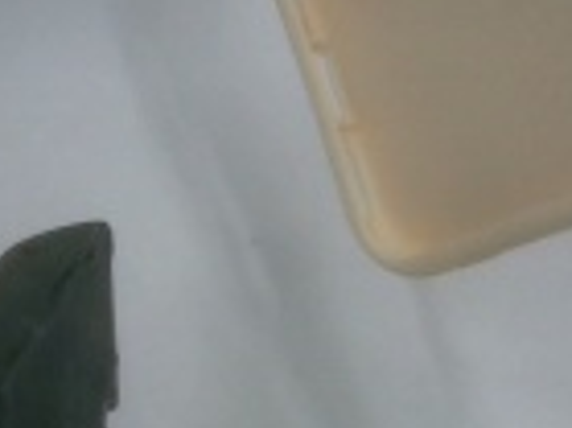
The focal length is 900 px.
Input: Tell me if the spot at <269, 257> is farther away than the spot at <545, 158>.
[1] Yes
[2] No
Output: [1]
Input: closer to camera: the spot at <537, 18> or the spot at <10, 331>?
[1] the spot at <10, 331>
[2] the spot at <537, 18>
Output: [1]
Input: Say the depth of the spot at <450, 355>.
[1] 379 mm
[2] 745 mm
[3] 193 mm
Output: [3]
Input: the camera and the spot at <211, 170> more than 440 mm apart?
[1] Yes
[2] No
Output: [2]
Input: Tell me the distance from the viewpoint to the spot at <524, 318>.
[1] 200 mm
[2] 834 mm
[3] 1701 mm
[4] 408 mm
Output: [1]
